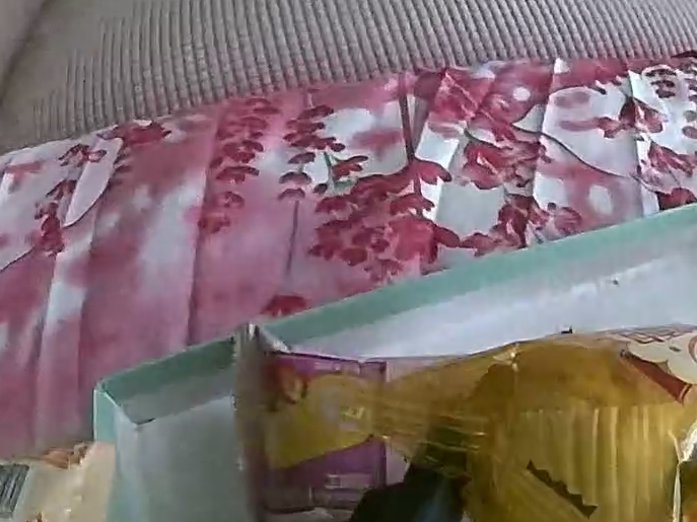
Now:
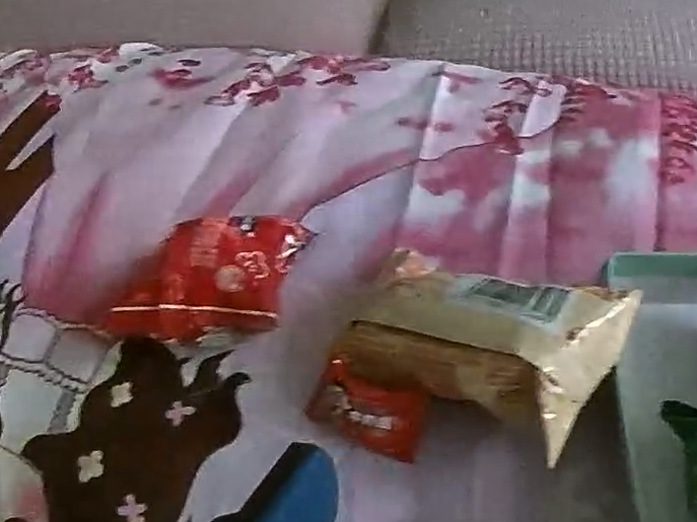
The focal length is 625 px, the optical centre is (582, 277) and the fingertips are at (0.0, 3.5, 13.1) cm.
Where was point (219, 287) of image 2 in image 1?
out of view
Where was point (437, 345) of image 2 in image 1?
out of view
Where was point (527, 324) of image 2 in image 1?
out of view
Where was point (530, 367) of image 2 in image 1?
out of view
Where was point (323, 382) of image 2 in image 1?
out of view
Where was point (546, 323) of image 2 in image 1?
[7, 519]
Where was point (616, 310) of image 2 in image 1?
[80, 475]
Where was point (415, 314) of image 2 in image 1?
out of view
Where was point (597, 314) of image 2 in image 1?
[57, 490]
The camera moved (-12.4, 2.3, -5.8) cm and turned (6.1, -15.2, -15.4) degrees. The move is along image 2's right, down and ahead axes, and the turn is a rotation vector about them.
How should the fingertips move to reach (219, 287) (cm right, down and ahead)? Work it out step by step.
Match in image 1: out of view, so can't triangulate
Depth by eye ≈ 18.6 cm
Right of the camera ≈ -12.3 cm
Down from the camera ≈ 0.3 cm
Offset = (right, down, depth) - fingertips = (-12.3, 0.3, 18.6) - (0.0, 3.5, 13.1) = (-12.3, -3.2, 5.5) cm
Is that point where the fingertips would close? no
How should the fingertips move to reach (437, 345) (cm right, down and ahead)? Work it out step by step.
Match in image 1: out of view, so can't triangulate
Depth by eye ≈ 19.3 cm
Right of the camera = (x - centre x) · depth / focal length = (437 - 582) · 19.3 / 625 = -4.5 cm
Down from the camera = (y - centre y) · depth / focal length = (345 - 277) · 19.3 / 625 = 2.1 cm
Offset = (right, down, depth) - fingertips = (-4.5, 2.1, 19.3) - (0.0, 3.5, 13.1) = (-4.5, -1.4, 6.2) cm
Is that point where the fingertips would close? no
